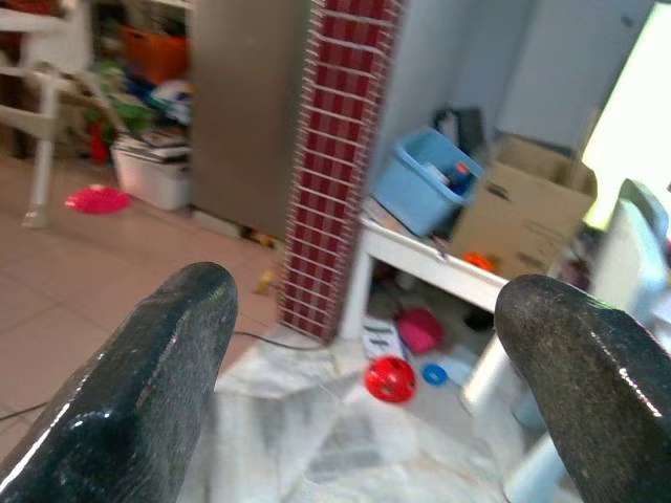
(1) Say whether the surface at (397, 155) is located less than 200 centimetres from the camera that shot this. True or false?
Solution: True
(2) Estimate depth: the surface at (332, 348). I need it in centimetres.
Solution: 126 centimetres
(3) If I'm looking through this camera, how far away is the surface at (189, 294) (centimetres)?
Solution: 8 centimetres
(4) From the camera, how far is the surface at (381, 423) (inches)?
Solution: 42 inches
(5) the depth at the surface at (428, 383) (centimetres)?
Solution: 121 centimetres
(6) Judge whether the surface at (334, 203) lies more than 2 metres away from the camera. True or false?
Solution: False
